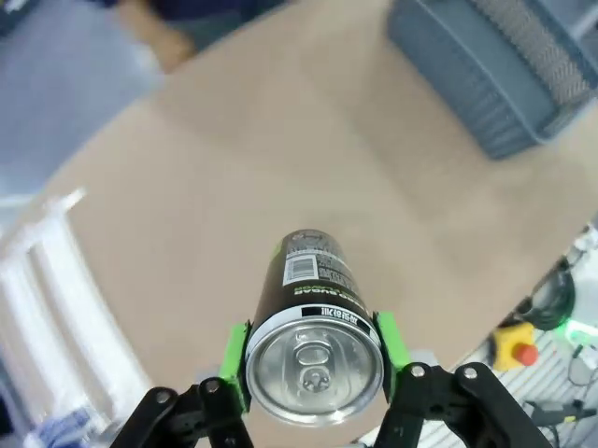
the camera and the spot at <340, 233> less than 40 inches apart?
yes
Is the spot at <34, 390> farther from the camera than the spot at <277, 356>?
yes
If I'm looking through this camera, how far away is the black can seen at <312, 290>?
5.2 inches
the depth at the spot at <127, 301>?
16.8 inches
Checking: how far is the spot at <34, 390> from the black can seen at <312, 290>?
24.0 inches
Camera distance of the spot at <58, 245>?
16.9 inches
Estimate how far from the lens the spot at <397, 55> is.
17.7 inches
